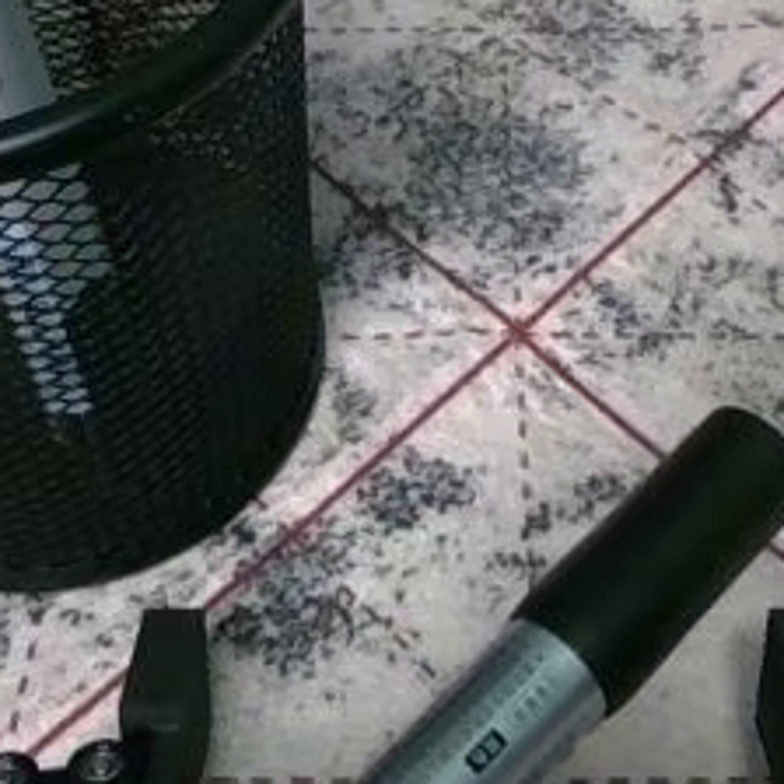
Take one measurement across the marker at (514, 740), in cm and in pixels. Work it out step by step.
Physical size ~ 1.6 cm
Endpoints: (458, 684), (547, 773)
Apparent size = sqrt((547 - 458)**2 + (773 - 684)**2) = 126 px
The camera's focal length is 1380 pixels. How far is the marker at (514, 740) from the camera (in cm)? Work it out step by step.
Distance from the camera = focal length * physical size / apparent size = 1380 * 1.6 / 126 = 17.5 cm
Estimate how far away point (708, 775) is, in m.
0.185
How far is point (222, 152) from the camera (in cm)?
15.2
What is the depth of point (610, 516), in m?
0.195
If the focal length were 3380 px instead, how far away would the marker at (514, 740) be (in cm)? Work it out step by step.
Distance from the camera = focal length * physical size / apparent size = 3380 * 1.6 / 126 = 42.9 cm
